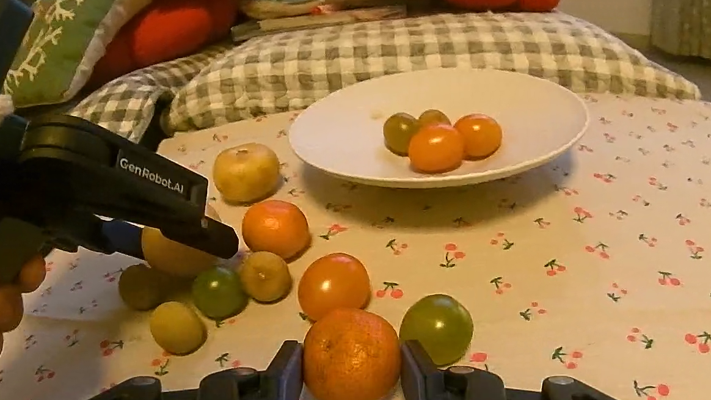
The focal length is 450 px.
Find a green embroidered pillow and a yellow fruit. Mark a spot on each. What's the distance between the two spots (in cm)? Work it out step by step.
Green embroidered pillow: pixel (80, 14), depth ≈ 46.4 cm
Yellow fruit: pixel (244, 171), depth ≈ 31.8 cm
Gap across the image ≈ 37.8 cm
Depth gap = 46.4 − 31.8 = 14.6 cm
Straight-line distance = √(gap across the image² + depth gap²) = √(37.8² + 14.6²) = 40.5 cm
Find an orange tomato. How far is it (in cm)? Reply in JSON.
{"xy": [481, 133], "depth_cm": 30.1}
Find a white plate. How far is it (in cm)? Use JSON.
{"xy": [335, 135], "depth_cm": 33.9}
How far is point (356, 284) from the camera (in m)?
0.208
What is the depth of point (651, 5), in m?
1.767
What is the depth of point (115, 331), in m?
0.237
